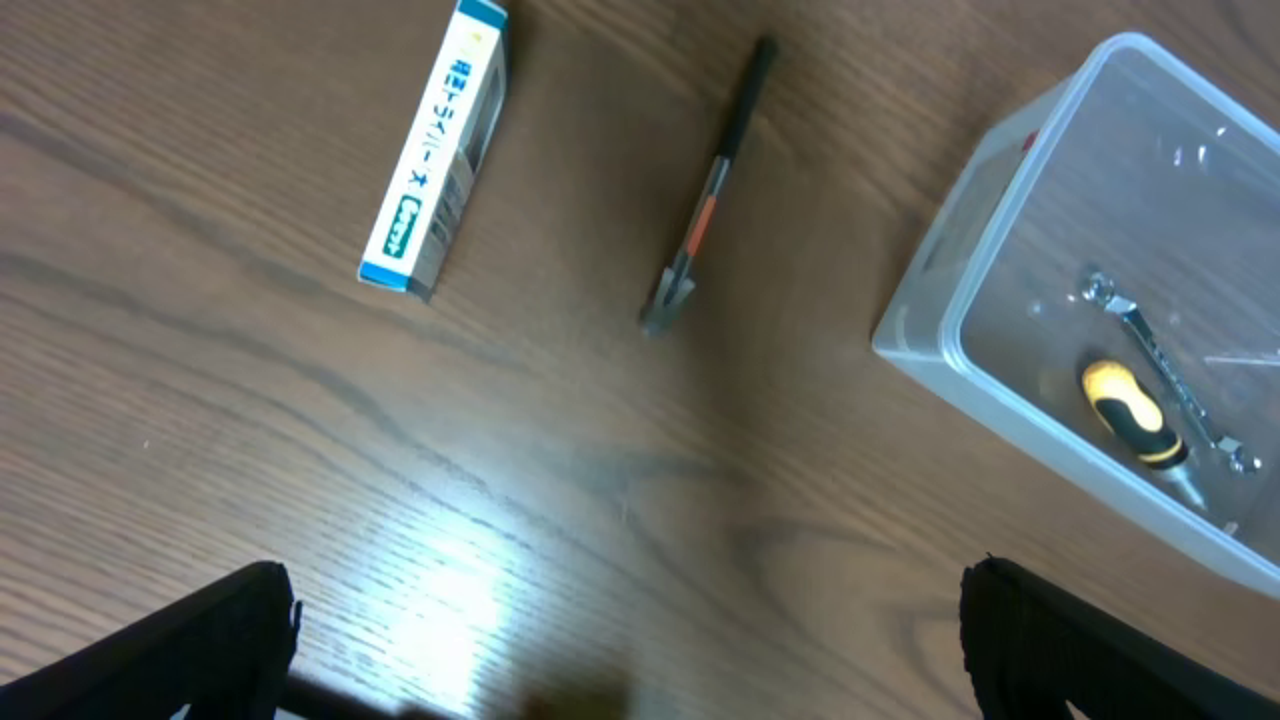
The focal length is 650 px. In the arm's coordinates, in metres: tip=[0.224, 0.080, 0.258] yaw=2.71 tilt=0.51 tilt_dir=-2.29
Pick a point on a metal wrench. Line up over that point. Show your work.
Metal wrench: pixel (1101, 287)
Where the gripper would land: (568, 436)
Gap right in the picture ~ 0.334 m
Gap up in the picture ~ 0.092 m
Picture right, in the arm's axes = (cos(yaw), sin(yaw)) = (cos(2.71), sin(2.71)) = (-0.908, 0.418)
Picture up, in the arm's axes = (-sin(yaw), cos(yaw)) = (-0.418, -0.908)
Move = gap right * picture right + gap up * picture up = 0.334 * (-0.908, 0.418) + 0.092 * (-0.418, -0.908) = (-0.342, 0.056) m
Target = tip + move = (0.224, 0.080) + (-0.342, 0.056) = (-0.118, 0.136) m
Length of the move = sqrt((-0.342)**2 + 0.056**2) = 0.347 m
Lined up already (within 0.02 m)? 0.347 >= 0.02, so no
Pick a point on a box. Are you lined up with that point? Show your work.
Box: pixel (455, 121)
Where the gripper would land: (568, 436)
Gap right in the picture ~ -0.054 m
Gap up in the picture ~ 0.144 m
Picture right, in the arm's axes = (cos(yaw), sin(yaw)) = (cos(2.71), sin(2.71)) = (-0.908, 0.418)
Picture up, in the arm's axes = (-sin(yaw), cos(yaw)) = (-0.418, -0.908)
Move = gap right * picture right + gap up * picture up = -0.054 * (-0.908, 0.418) + 0.144 * (-0.418, -0.908) = (-0.011, -0.153) m
Target = tip + move = (0.224, 0.080) + (-0.011, -0.153) = (0.213, -0.073) m
Length of the move = sqrt((-0.011)**2 + (-0.153)**2) = 0.153 m
Lined up (within 0.02 m)? 0.153 >= 0.02, so no
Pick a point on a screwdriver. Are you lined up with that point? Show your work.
Screwdriver: pixel (1127, 409)
Where the gripper would land: (568, 436)
Gap right in the picture ~ 0.330 m
Gap up in the picture ~ 0.017 m
Picture right, in the arm's axes = (cos(yaw), sin(yaw)) = (cos(2.71), sin(2.71)) = (-0.908, 0.418)
Picture up, in the arm's axes = (-sin(yaw), cos(yaw)) = (-0.418, -0.908)
Move = gap right * picture right + gap up * picture up = 0.330 * (-0.908, 0.418) + 0.017 * (-0.418, -0.908) = (-0.307, 0.123) m
Target = tip + move = (0.224, 0.080) + (-0.307, 0.123) = (-0.083, 0.203) m
Length of the move = sqrt((-0.307)**2 + 0.123**2) = 0.331 m
Lined up (within 0.02 m)? 0.331 >= 0.02, so no
